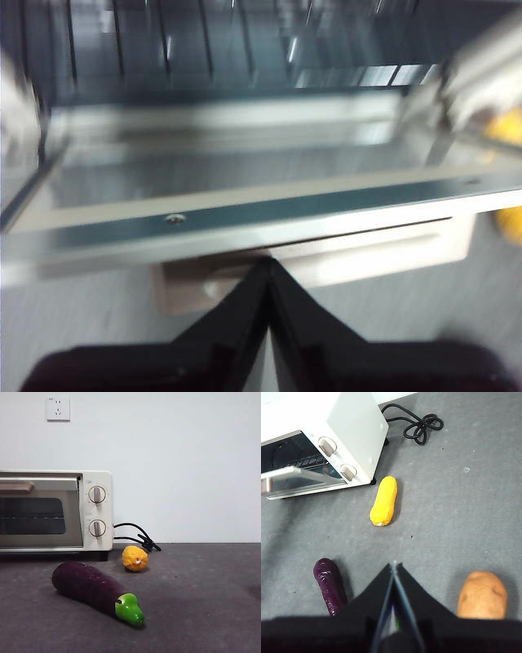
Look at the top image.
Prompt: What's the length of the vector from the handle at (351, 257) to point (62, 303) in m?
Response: 0.205 meters.

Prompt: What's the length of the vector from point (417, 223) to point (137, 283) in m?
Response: 0.196 meters.

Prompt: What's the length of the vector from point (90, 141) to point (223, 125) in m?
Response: 0.086 meters.

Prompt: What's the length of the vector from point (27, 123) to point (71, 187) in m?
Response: 0.039 meters.

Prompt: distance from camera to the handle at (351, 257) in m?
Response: 0.171 meters.

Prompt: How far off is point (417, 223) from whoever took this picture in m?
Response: 0.177 meters.

